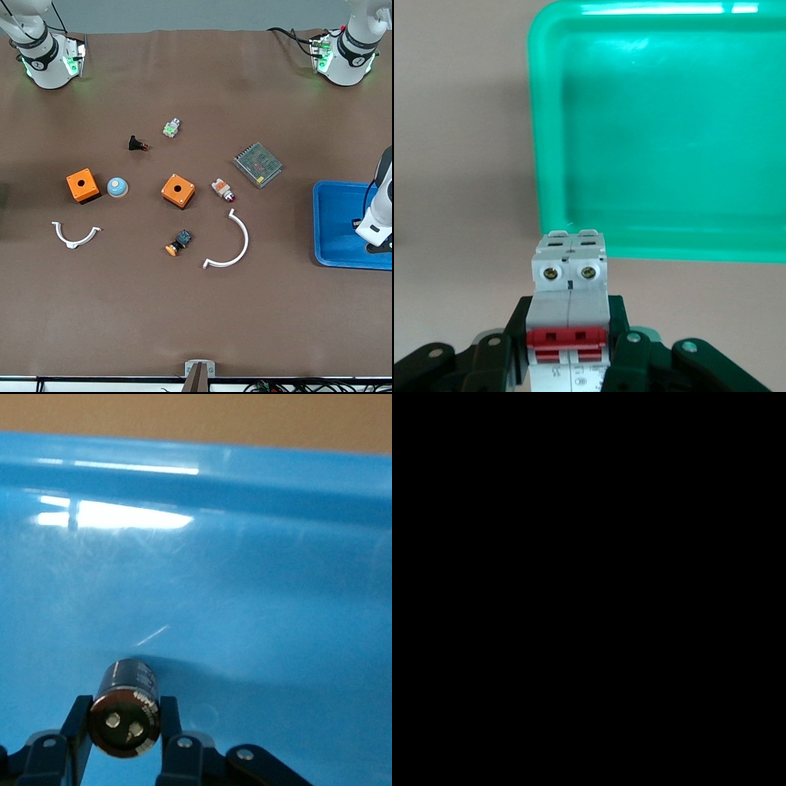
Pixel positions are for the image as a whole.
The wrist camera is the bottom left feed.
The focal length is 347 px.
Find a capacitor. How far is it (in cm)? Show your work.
Pixel: (125, 709)
Edges: (90, 708), (158, 708)
Span in pixels = 158 - 90 = 68 px
Physical span: about 2.8 cm
Depth = focal length * physical span / span in pixels = 347 * 2.8 / 68 = 14.3 cm
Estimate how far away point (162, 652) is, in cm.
18.7
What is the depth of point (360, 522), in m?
0.15
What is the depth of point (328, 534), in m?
0.15
